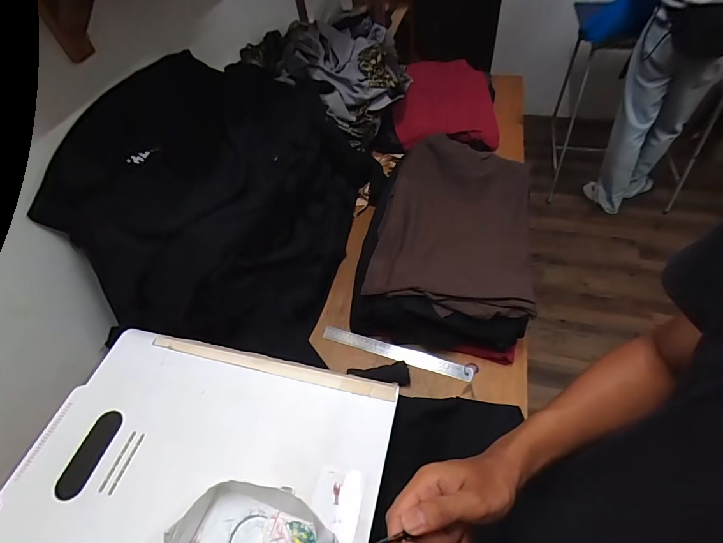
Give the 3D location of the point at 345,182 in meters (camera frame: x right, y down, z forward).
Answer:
(-0.043, -0.240, 1.042)

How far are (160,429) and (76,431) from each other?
5.18 inches

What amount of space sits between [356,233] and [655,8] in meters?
1.627

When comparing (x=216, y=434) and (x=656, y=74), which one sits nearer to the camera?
(x=216, y=434)

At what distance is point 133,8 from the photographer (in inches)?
40.99

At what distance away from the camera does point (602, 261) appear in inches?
72.87

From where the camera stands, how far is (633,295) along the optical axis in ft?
5.707

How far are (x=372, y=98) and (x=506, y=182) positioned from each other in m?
0.472

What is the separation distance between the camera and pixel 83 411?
59.6 cm

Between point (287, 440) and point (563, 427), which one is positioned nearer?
point (563, 427)

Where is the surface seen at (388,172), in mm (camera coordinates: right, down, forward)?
(82, -295, 1144)

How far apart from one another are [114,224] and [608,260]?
6.669 feet

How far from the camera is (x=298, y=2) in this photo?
1.443 metres

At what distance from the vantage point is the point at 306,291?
32.91 inches

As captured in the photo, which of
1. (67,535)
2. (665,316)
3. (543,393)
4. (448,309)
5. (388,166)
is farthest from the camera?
(665,316)

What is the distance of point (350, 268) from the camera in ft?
3.005

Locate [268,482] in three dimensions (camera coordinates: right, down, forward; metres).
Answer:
(-0.128, 0.290, 0.519)

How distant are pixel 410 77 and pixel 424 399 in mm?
1144

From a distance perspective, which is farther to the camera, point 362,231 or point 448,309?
point 362,231

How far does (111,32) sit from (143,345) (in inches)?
37.40

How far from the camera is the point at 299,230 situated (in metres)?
0.814

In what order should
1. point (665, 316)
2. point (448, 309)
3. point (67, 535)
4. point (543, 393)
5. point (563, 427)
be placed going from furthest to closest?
1. point (665, 316)
2. point (543, 393)
3. point (448, 309)
4. point (67, 535)
5. point (563, 427)

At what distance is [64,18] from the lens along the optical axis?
26.64 inches
